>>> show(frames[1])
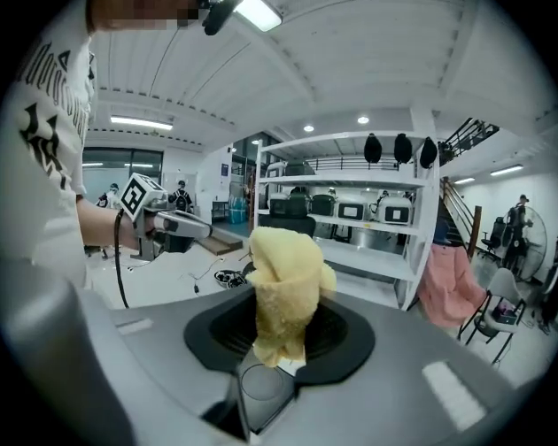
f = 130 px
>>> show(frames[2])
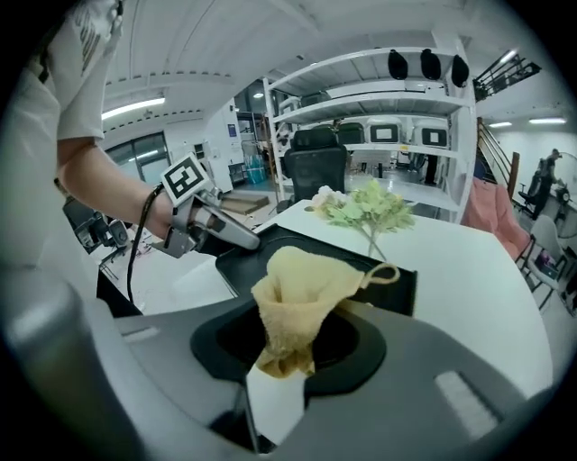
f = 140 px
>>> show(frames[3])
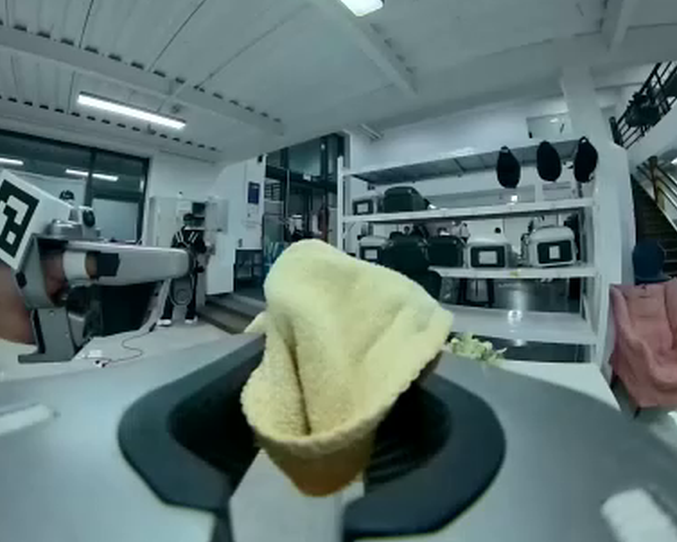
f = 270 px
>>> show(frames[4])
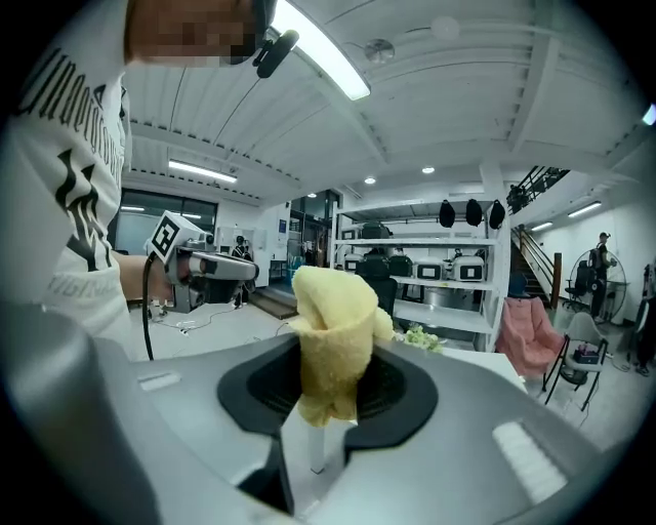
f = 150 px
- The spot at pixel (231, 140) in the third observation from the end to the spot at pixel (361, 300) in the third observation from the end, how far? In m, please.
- 5.31m
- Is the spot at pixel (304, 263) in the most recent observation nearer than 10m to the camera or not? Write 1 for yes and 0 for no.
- 1
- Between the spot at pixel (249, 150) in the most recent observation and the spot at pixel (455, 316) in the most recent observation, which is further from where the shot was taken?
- The spot at pixel (249, 150) in the most recent observation
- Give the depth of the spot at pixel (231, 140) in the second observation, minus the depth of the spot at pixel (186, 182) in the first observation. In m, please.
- 0.56m
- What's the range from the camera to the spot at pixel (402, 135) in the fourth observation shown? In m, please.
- 1.69m
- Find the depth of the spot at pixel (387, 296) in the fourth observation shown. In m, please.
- 1.45m
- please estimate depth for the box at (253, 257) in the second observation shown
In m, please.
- 0.21m
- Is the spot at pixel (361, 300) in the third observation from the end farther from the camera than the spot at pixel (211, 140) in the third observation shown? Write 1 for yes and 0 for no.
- 0
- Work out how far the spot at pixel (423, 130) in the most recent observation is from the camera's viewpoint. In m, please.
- 1.51m
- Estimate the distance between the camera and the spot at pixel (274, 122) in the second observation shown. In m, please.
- 1.39m
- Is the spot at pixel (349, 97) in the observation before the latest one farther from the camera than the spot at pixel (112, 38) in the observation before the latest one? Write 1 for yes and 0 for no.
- 1
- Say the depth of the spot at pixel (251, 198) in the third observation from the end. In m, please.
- 3.09m
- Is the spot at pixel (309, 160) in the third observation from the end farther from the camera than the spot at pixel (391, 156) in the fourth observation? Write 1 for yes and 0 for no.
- 0
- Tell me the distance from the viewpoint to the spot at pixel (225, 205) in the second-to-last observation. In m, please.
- 4.63m
